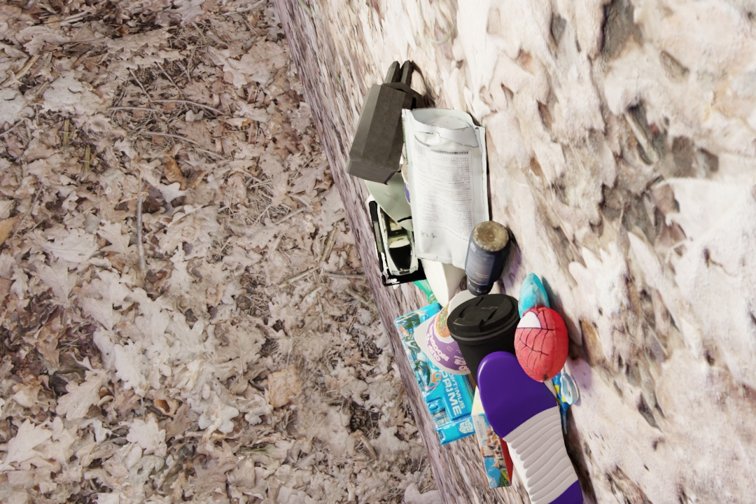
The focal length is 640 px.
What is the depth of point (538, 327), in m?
0.744
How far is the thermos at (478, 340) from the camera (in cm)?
94.6
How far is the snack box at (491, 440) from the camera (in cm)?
109.9
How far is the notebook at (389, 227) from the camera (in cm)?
137.3
